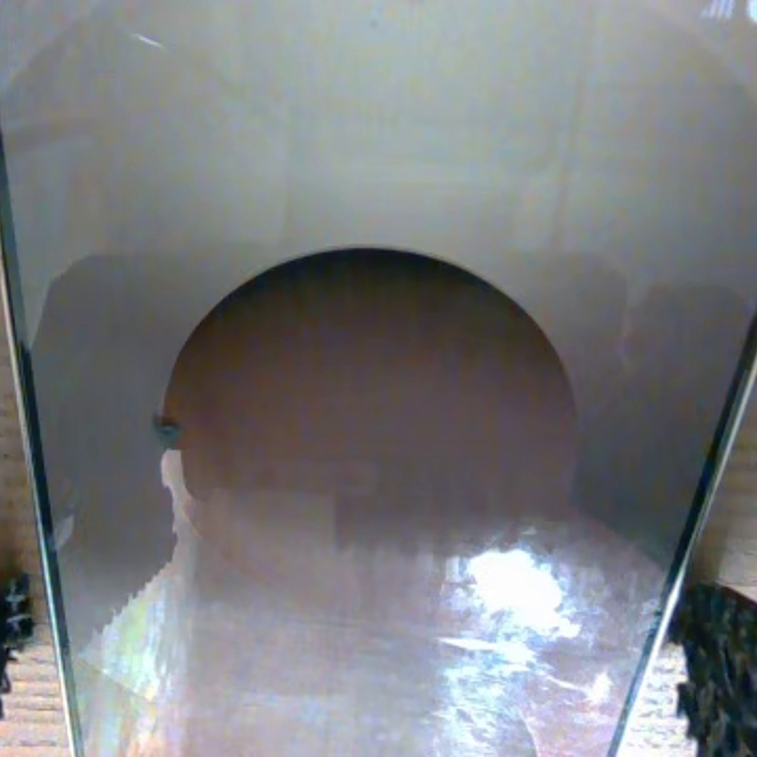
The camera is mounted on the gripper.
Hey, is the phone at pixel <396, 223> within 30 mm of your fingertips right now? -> no
